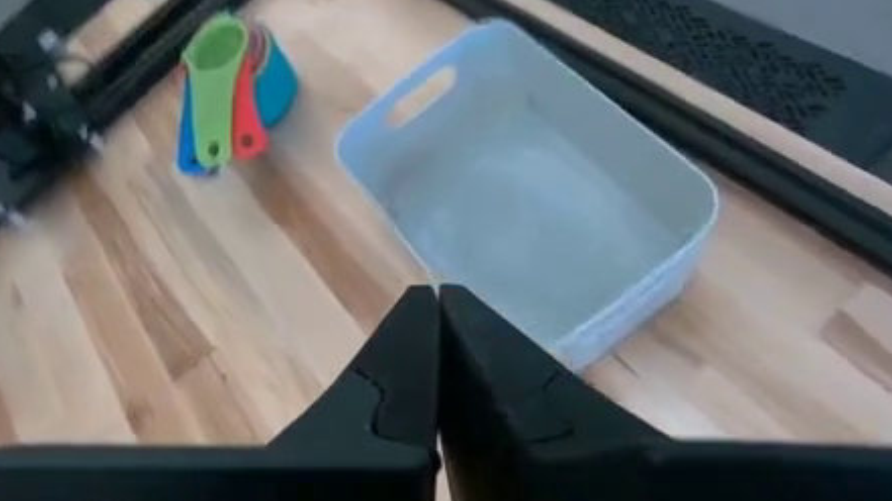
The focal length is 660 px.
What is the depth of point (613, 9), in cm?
81.7
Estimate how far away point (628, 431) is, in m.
0.061
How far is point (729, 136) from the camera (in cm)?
38.8
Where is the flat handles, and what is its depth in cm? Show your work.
Pixel: (211, 110)
Endpoints: (235, 158), (242, 17)
Size in the image = √((242 − 235)² + (158 − 17)²) = 141 px
Physical size ≈ 11.6 cm
Distance = focal length × physical size ÷ size in the image = 660 × 11.6 ÷ 141 = 54.3 cm
